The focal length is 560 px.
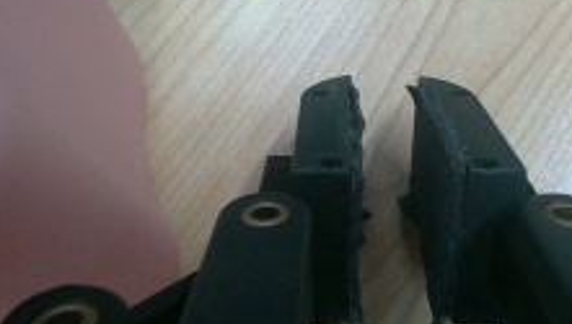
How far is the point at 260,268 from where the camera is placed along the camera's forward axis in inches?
2.42

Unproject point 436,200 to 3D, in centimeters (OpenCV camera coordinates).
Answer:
(2.2, 0.6, 8.1)

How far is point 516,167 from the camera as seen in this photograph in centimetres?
6.9

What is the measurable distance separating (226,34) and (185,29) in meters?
0.010

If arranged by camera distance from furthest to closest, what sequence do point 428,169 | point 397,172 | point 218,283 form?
point 397,172, point 428,169, point 218,283

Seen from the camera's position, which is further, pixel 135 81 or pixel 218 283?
pixel 135 81

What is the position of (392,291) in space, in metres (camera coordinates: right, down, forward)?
(0.020, 0.024, 0.104)

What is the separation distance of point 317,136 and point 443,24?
0.058 metres

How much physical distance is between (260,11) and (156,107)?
0.032 meters

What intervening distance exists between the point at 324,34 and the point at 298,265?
0.243ft

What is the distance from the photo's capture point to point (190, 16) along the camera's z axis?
13.1 centimetres

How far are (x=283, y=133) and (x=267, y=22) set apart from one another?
0.028m

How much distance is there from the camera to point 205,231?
0.113m

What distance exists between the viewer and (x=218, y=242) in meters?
0.065

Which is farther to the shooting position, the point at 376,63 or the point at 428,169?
the point at 376,63

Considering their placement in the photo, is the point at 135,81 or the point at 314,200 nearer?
the point at 314,200

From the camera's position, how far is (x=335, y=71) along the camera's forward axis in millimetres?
121

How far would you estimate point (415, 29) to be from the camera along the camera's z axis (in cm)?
12.1

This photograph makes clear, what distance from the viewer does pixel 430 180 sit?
8.3 centimetres

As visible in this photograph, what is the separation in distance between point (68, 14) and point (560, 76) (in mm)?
94

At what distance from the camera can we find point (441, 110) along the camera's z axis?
8.4 centimetres

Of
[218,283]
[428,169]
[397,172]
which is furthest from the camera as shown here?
[397,172]

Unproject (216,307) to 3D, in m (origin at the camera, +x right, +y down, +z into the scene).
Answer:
(-0.007, 0.014, 0.057)
